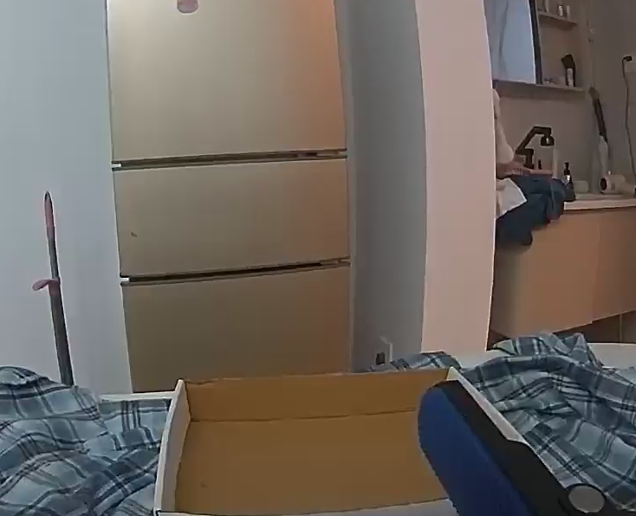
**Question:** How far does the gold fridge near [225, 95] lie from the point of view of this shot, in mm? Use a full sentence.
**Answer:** The gold fridge near [225, 95] lies at roughly 1082 millimeters from the camera.

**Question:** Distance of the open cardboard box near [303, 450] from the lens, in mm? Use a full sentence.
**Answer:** Along the camera's viewing axis, the open cardboard box near [303, 450] is 397 millimeters out.

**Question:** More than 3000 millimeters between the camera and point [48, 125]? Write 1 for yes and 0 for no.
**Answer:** 0

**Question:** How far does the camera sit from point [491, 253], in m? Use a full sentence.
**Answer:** Relative to the camera, point [491, 253] sits at a depth of 1.47 meters.

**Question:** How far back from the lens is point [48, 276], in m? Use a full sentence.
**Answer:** Looking through the camera, point [48, 276] is about 1.48 meters away.

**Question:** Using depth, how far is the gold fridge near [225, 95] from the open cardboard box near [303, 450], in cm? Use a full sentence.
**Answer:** In the real scene, the gold fridge near [225, 95] and the open cardboard box near [303, 450] are separated by 86 centimeters, point to point.

